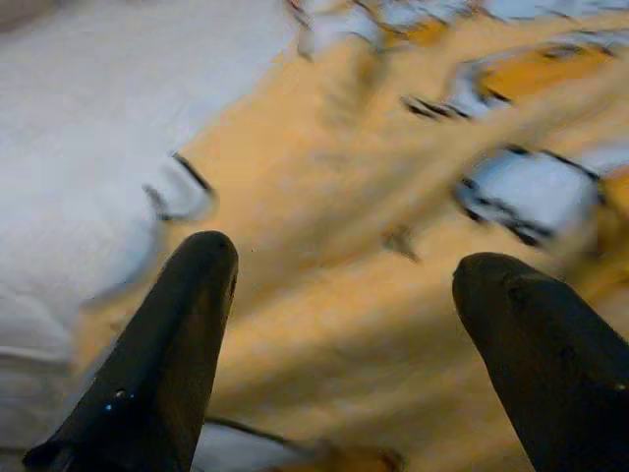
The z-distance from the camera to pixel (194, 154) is 358 mm.
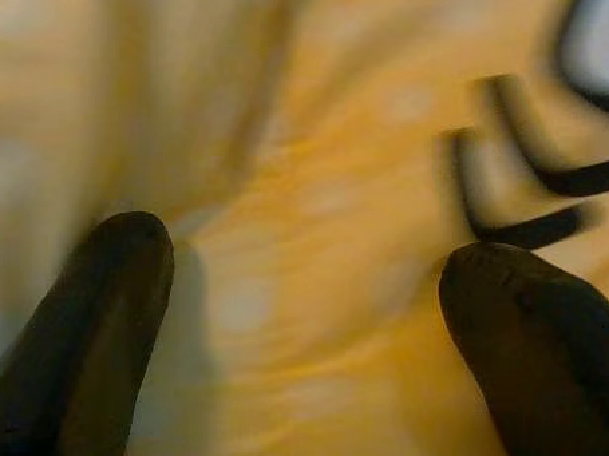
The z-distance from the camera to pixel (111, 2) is 107 mm.
